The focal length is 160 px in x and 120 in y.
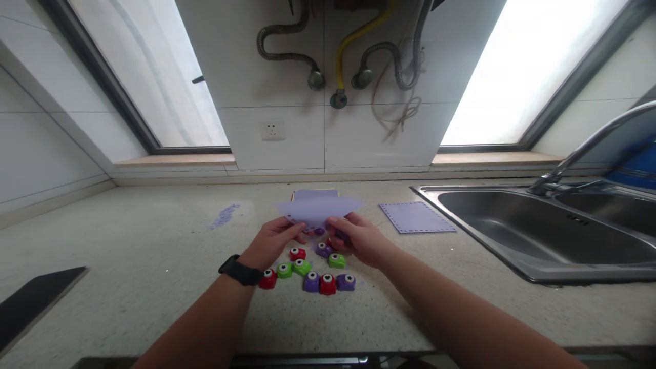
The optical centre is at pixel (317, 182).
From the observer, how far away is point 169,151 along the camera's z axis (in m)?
0.86

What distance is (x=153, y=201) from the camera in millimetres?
615

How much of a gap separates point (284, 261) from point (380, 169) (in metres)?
0.55

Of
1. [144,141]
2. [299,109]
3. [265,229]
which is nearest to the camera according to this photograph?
[265,229]

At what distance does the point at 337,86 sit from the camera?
0.48 meters

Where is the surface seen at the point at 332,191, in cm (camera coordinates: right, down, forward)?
(5.6, 4.5, 59.6)

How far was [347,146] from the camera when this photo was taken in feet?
2.02

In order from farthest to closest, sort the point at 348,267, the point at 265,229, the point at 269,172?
1. the point at 269,172
2. the point at 348,267
3. the point at 265,229

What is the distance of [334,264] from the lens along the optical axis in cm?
31.3

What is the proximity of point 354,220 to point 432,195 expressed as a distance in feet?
1.53

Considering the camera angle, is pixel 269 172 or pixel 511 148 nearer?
pixel 269 172

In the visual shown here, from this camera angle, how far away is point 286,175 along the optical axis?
2.263ft

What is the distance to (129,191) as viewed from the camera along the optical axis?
0.72 meters

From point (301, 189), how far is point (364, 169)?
28.4 centimetres

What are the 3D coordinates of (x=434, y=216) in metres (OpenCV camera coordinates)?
(0.335, 0.130, 0.456)

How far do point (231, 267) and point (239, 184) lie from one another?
53.5cm

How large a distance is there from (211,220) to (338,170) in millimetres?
502

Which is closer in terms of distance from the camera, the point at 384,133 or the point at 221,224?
the point at 221,224

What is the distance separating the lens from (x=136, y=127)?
2.395ft

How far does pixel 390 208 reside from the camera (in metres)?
0.50

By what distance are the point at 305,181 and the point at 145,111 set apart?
885 millimetres

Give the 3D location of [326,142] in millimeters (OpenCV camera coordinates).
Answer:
(35, -202, 608)
